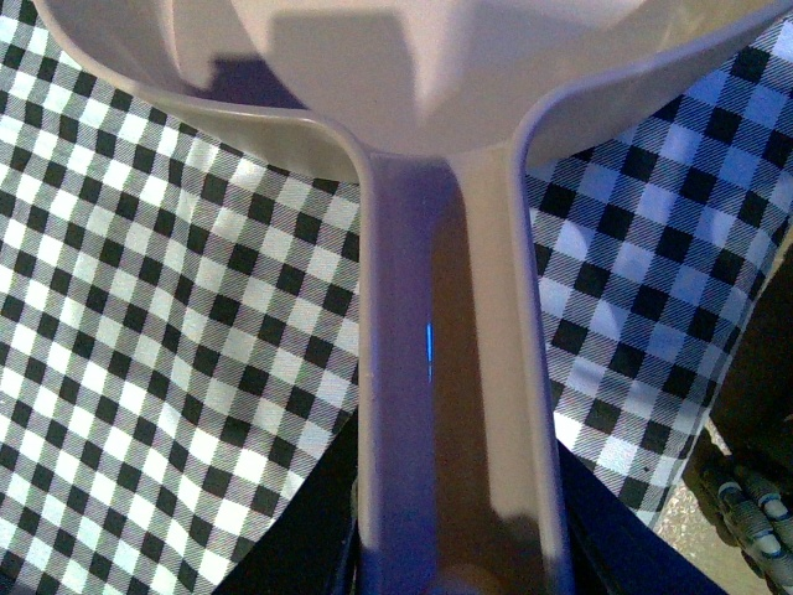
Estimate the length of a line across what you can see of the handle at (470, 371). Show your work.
Actual size ≈ 2.6 cm
Opposite edges: (360, 376), (544, 369)
Size in pixels = √((544 − 360)² + (376 − 369)²) = 184 px
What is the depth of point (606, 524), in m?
0.07
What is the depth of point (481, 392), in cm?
8.4
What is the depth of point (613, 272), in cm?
16.4
